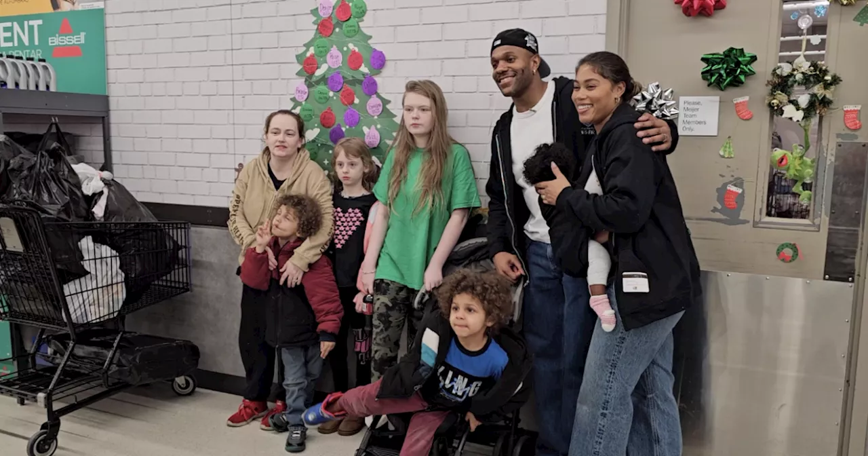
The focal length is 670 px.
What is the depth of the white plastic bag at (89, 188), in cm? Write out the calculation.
Edge pixels: (78, 163), (103, 220)
Physical span ≈ 31.9 cm
Apparent span = √((103 − 78)² + (220 − 163)²) = 62 px
Depth = focal length × physical span / apparent span = 670 × 31.9 / 62 = 344.7 cm
